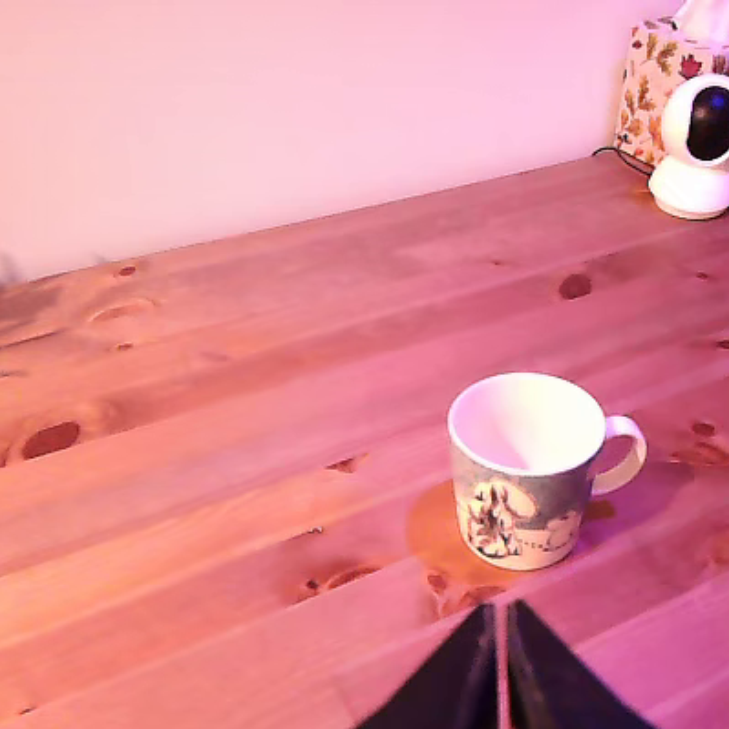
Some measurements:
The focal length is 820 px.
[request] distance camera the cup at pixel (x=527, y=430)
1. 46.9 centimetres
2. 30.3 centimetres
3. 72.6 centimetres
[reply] 1
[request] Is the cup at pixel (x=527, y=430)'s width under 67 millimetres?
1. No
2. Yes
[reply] 1
